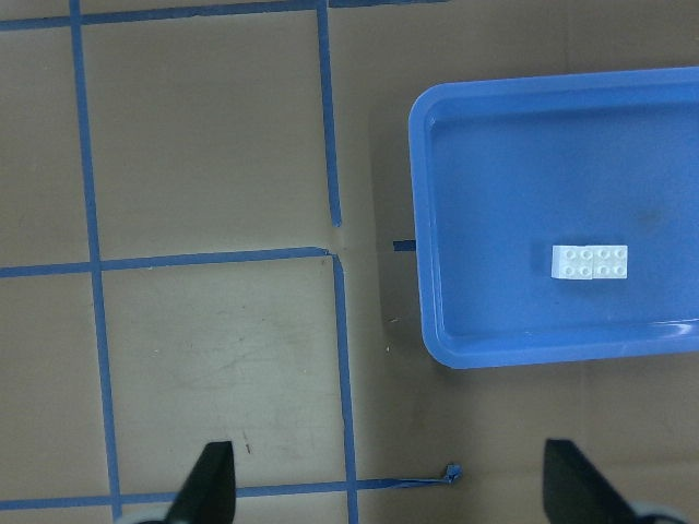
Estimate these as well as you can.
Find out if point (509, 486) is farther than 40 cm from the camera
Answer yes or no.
Yes
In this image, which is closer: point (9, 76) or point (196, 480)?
Point (196, 480)
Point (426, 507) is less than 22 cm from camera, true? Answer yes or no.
No
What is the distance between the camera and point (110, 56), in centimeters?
49.6 cm
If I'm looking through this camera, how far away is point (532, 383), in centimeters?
50.8 cm
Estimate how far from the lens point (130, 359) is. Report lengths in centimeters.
51.0 cm
